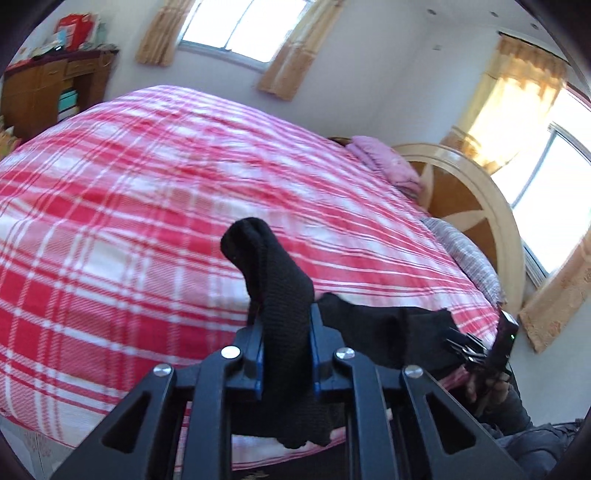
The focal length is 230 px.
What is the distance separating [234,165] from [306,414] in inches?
19.35

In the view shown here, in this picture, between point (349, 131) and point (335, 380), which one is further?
point (349, 131)

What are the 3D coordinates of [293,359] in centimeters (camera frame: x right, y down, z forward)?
(0.2, 4.7, 9.2)

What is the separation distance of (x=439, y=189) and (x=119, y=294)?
1802 millimetres

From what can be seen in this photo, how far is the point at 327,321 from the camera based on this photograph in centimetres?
26.3

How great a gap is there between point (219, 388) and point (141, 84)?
2.558 m

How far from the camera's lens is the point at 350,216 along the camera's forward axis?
572 mm

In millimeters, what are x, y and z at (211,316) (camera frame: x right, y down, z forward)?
(-78, 67, 215)

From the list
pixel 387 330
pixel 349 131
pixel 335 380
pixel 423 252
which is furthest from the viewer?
pixel 349 131

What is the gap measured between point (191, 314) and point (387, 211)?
0.812 m

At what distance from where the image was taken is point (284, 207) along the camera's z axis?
1.446 ft

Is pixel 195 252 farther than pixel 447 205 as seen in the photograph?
No

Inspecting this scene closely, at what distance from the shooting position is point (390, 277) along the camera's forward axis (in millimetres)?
442

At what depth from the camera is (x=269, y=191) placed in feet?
1.498

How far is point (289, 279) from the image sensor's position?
0.120 m

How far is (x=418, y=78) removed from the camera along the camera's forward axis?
5.110 ft

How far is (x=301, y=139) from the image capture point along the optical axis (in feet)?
3.554

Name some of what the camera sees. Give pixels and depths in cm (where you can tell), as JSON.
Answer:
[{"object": "curved wooden headboard", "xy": [480, 207]}, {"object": "bunched cloth", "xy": [281, 281], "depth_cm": 11.6}, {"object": "striped pillow", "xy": [465, 259], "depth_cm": 85.1}]
